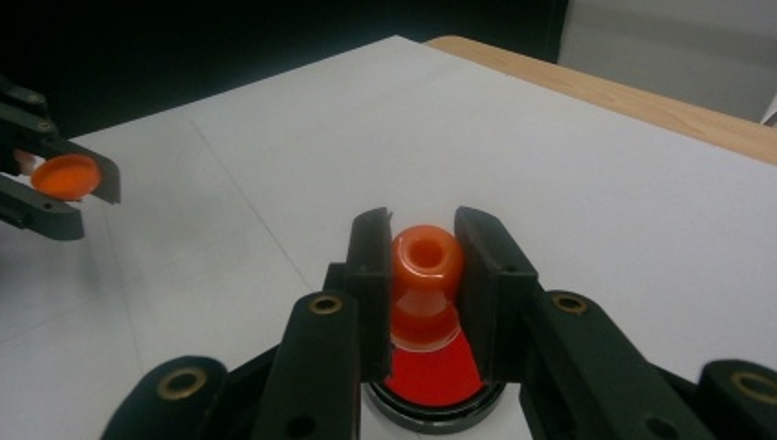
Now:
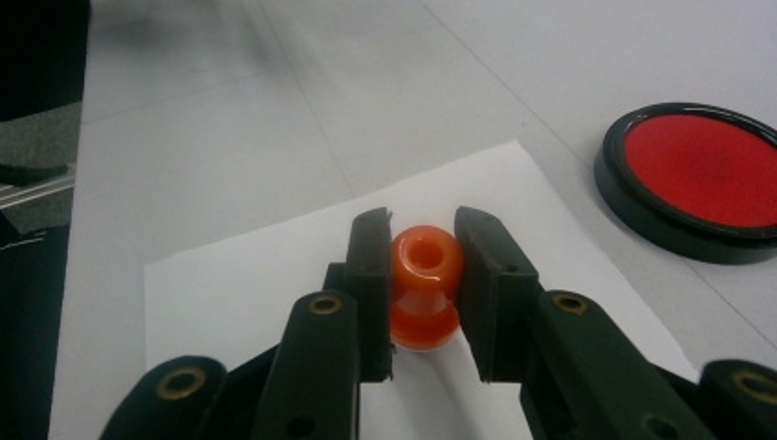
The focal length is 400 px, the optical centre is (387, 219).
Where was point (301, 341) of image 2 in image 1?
on the gripper
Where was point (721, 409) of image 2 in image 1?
on the gripper
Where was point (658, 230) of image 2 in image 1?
[393, 415]
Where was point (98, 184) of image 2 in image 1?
out of view
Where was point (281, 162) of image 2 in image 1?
[93, 400]
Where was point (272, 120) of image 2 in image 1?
[93, 352]
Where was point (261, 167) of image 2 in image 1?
[72, 410]
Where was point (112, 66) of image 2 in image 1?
out of view
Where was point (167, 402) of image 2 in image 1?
on the gripper
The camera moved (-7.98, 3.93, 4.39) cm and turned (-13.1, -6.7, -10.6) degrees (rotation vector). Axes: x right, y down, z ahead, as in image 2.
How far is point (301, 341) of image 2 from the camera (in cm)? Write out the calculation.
Same point in image 1: it moves with the camera, so can't triangulate
Estimated depth ≈ 5.9 cm
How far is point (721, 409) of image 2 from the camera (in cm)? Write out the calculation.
Same point in image 1: it moves with the camera, so can't triangulate
Estimated depth ≈ 5.3 cm
